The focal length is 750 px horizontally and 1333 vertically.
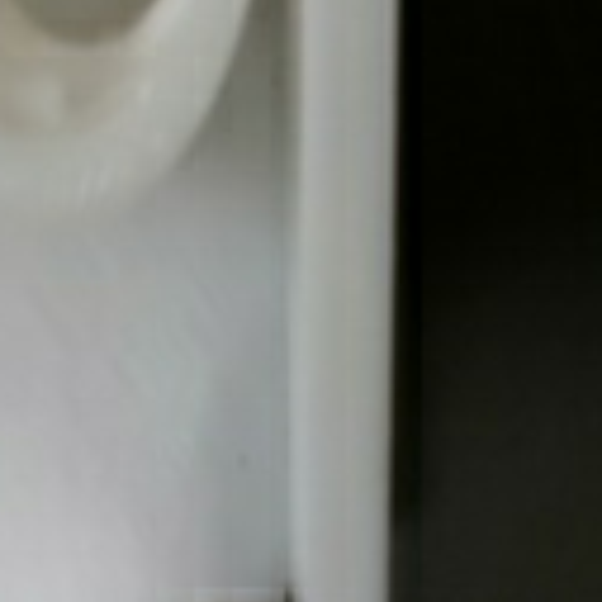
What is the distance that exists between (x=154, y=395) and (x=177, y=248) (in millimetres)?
13

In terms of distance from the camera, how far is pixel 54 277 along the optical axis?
0.332 ft

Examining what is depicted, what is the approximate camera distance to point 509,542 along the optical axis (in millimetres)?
100

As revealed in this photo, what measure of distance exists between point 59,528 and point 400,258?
0.054 m

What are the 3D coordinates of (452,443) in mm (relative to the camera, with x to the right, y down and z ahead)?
(19, 10, 96)

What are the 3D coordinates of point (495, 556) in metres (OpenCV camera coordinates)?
(0.026, 0.019, 0.100)

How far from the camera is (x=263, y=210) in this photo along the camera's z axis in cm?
10.2

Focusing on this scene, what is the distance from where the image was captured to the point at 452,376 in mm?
95

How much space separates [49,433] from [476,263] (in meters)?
0.060

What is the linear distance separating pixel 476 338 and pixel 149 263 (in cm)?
4.4

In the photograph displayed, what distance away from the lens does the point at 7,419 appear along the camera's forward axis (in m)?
0.104

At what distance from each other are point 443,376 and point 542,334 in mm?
13

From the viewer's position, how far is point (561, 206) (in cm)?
9.2

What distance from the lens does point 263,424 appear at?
0.349 ft

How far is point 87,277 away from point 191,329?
0.015m

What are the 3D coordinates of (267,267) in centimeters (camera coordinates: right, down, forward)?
(-0.5, -0.3, 10.3)

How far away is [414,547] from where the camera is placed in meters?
0.099

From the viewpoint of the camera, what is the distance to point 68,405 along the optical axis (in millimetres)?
105
